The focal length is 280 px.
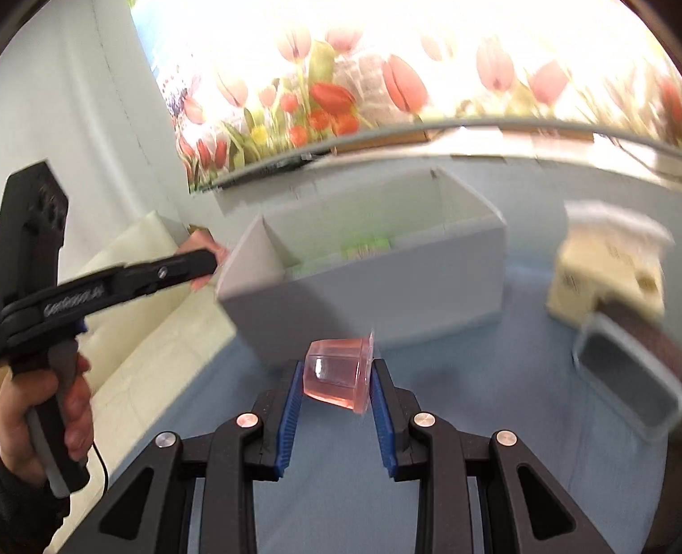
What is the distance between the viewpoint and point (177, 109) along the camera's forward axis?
61.0 cm

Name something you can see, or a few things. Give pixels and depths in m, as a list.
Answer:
- white box [383,297]: 0.245 m

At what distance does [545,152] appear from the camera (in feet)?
0.998

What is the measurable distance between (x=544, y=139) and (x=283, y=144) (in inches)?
20.30

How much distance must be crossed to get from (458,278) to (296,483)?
232 mm

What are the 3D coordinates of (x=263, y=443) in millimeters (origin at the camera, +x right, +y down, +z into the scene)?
(-22, 47, 66)

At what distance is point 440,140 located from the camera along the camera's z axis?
0.459 metres

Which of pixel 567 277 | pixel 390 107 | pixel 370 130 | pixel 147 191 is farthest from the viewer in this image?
pixel 147 191

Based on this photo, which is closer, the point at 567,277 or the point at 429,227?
the point at 567,277

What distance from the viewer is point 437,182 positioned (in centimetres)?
38.0

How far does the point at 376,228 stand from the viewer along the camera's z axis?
0.420m

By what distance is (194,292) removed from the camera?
1.188 metres

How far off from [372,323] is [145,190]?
4.484ft

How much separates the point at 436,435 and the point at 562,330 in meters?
0.259

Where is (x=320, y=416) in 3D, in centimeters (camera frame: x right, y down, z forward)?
(-1.9, 13.0, 23.5)

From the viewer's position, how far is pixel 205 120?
563mm

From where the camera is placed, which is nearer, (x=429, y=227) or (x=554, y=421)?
(x=554, y=421)

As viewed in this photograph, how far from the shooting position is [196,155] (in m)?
0.669
